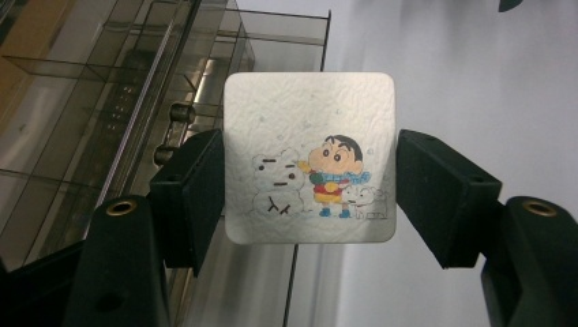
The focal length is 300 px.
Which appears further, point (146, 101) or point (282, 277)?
point (282, 277)

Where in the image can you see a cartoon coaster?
(310, 158)

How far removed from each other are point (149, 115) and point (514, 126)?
0.835ft

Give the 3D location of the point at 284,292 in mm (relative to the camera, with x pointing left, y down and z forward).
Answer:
(3, 90, 206)

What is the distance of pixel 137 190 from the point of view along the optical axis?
0.142 metres

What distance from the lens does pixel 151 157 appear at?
14.9cm

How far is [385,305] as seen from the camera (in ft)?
0.643

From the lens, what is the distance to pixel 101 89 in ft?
0.606

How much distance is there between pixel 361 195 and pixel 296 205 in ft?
0.069

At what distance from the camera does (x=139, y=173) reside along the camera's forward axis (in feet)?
0.470

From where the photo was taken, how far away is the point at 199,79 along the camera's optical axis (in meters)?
0.184

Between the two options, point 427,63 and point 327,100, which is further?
point 427,63

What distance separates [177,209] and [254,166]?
32mm

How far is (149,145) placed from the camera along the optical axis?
0.146m

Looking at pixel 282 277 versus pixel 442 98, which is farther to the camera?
pixel 442 98

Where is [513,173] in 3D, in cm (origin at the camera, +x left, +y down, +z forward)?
(-16.3, 0.7, 21.4)

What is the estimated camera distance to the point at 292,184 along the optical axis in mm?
95

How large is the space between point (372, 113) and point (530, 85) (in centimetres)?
22.2
